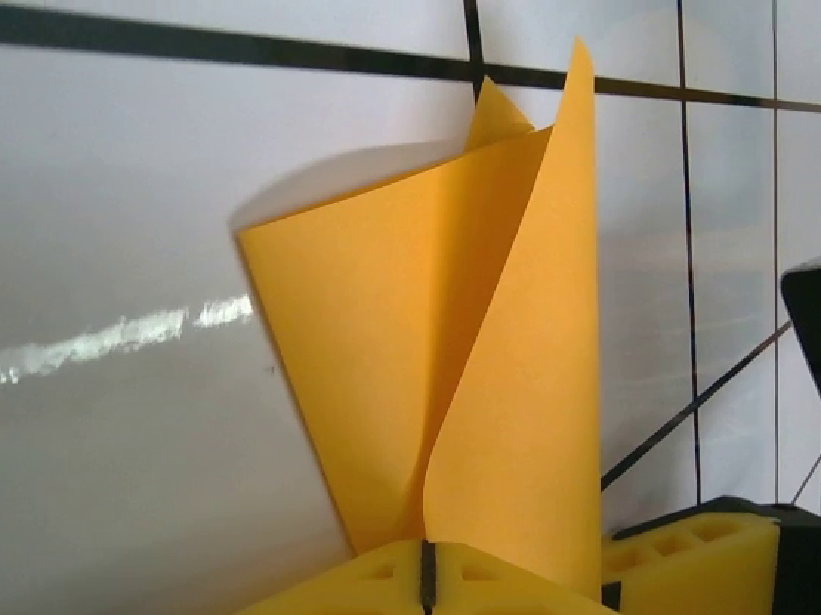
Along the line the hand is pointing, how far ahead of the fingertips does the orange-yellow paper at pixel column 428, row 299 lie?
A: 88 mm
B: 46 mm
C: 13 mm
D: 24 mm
D
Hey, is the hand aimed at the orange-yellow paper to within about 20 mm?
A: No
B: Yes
A
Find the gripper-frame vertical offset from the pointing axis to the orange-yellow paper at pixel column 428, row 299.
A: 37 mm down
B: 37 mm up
B
